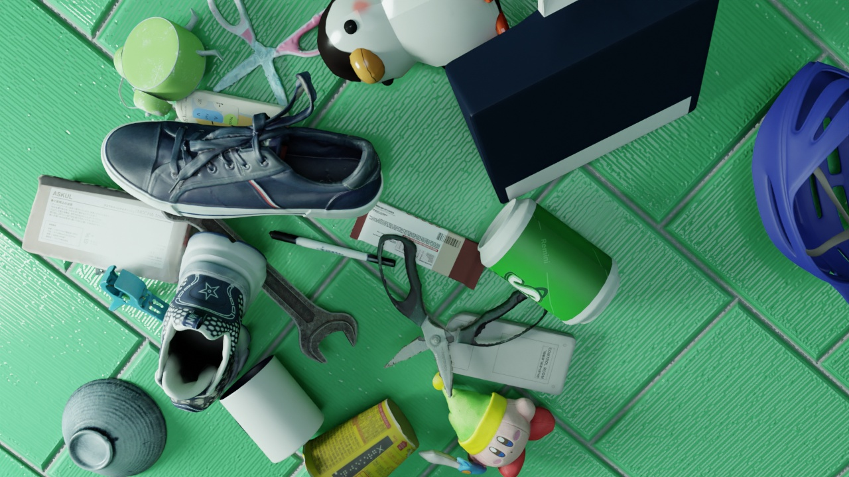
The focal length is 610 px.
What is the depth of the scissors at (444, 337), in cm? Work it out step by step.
Edge pixels: (378, 240), (542, 319)
True size across the line of sight: about 20.7 cm
Size in the image = sqrt((542 - 378)^2 + (319 - 240)^2) = 182 px
Depth = focal length * true size / size in the image = 610 * 20.7 / 182 = 69.4 cm
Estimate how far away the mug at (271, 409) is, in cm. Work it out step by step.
Edge pixels: (243, 375), (303, 445)
True size across the line of sight: about 11.1 cm
Size in the image = sqrt((303 - 243)^2 + (445 - 375)^2) = 92 px
Depth = focal length * true size / size in the image = 610 * 11.1 / 92 = 73.6 cm
